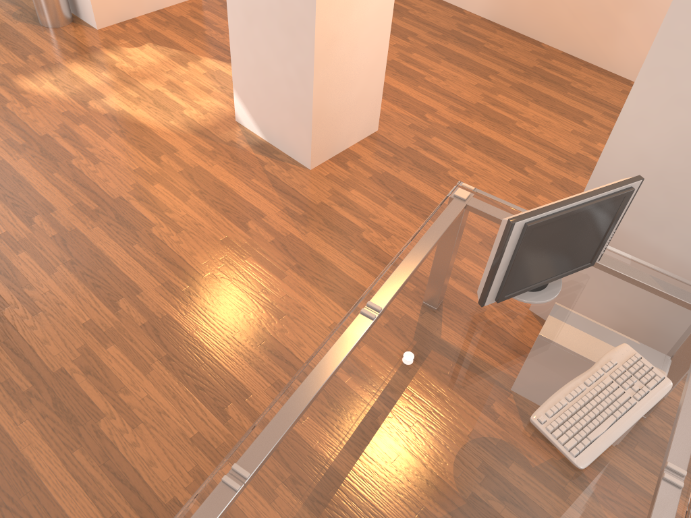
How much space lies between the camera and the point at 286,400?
1712 mm

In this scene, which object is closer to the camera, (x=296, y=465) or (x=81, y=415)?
(x=296, y=465)

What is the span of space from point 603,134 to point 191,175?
2.78 meters

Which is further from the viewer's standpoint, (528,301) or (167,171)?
(167,171)

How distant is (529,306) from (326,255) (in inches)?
53.4

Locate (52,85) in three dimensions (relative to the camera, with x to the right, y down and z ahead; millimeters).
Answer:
(-1999, -1185, 4080)

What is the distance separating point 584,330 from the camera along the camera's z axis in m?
1.96

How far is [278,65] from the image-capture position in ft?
11.0

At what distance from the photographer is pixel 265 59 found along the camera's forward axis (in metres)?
3.39

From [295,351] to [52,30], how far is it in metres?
3.51

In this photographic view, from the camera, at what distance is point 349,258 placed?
3.15m

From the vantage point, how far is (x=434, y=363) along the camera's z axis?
6.01 ft

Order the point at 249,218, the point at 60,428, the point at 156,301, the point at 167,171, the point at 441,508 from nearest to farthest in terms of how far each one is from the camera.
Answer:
the point at 441,508 < the point at 60,428 < the point at 156,301 < the point at 249,218 < the point at 167,171

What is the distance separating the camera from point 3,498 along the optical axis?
2.20 metres

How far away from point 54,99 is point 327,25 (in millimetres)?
2057

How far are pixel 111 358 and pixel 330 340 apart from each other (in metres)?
1.26

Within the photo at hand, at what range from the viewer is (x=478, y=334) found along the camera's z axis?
6.30 ft

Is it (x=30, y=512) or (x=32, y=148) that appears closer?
(x=30, y=512)

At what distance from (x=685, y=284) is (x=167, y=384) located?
207cm

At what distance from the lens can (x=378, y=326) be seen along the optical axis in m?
1.92

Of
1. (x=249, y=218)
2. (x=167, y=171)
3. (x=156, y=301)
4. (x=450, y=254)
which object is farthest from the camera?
(x=167, y=171)

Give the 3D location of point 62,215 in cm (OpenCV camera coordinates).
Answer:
(-152, -23, 322)

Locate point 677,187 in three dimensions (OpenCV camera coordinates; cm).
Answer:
(119, -25, 214)
